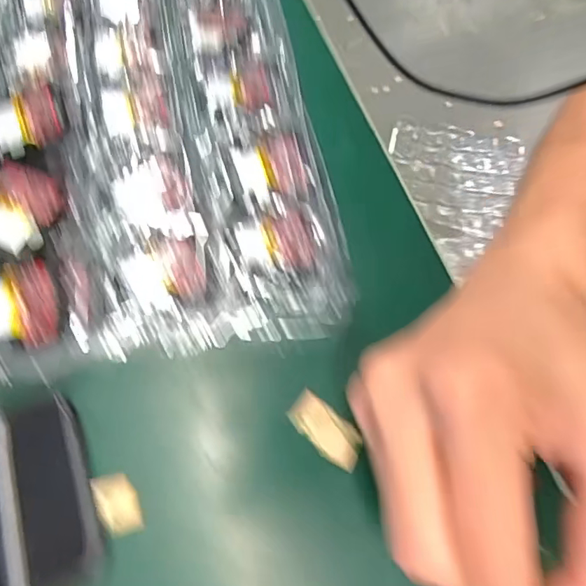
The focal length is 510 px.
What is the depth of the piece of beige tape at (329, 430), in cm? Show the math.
Opposite edges: (293, 404), (358, 459)
Real size ≈ 3.7 cm
Size in pixels = √((358 − 293)² + (459 − 404)²) = 85 px
Distance from the camera = focal length × real size / size in pixels = 510 × 3.7 / 85 = 22.2 cm
